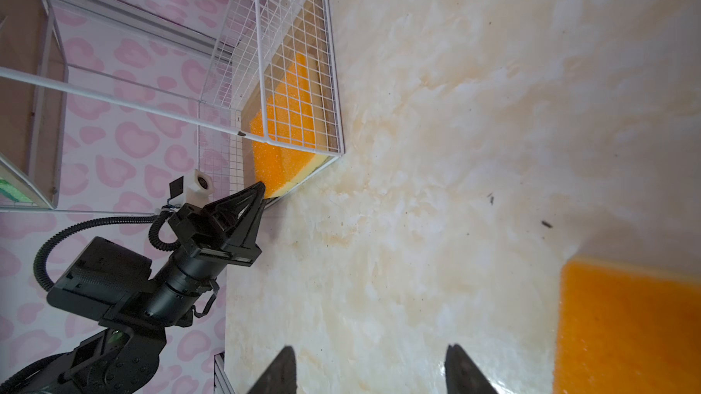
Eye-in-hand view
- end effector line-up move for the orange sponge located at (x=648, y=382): right 4 inches / down 0 inches
